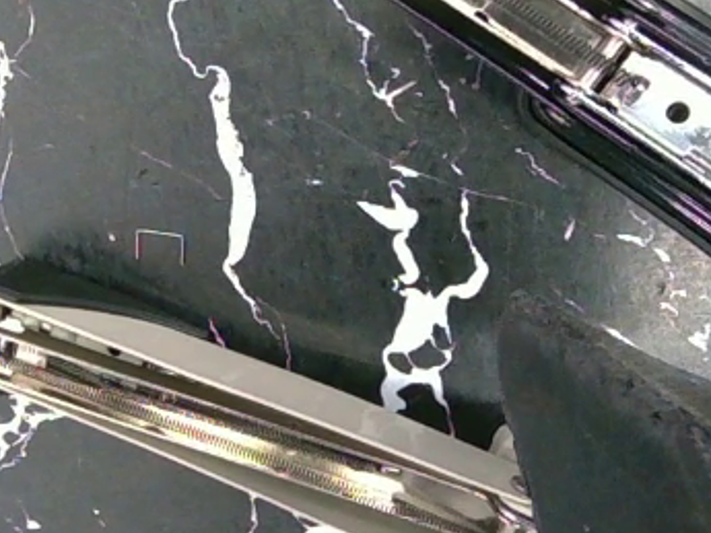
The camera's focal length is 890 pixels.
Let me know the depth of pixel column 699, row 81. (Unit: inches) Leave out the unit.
6.5
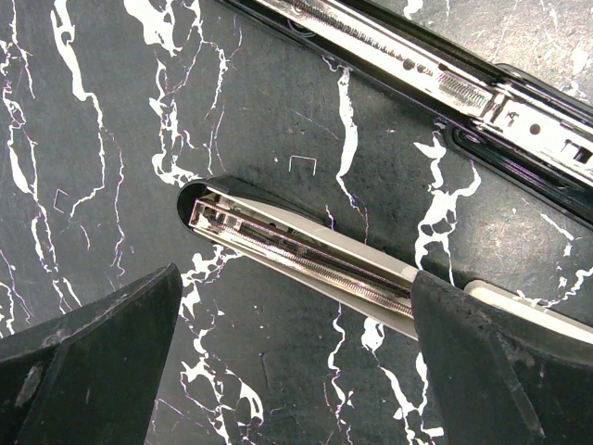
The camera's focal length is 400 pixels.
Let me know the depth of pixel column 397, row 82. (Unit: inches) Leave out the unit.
6.0
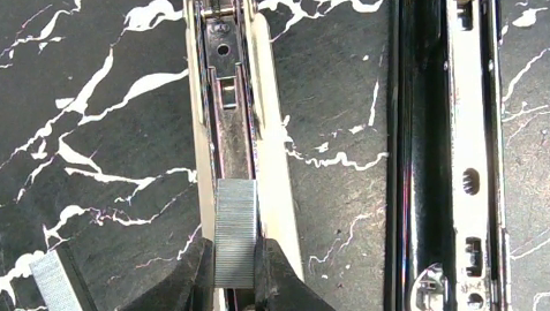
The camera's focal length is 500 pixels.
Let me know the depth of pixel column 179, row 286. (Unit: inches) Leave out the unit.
4.0
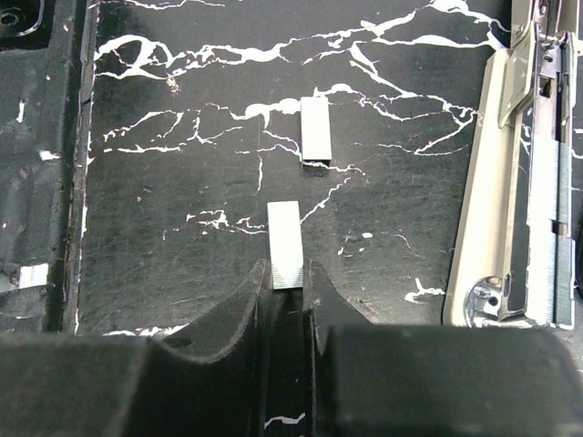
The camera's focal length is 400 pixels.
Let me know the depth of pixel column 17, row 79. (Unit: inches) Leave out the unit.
7.5
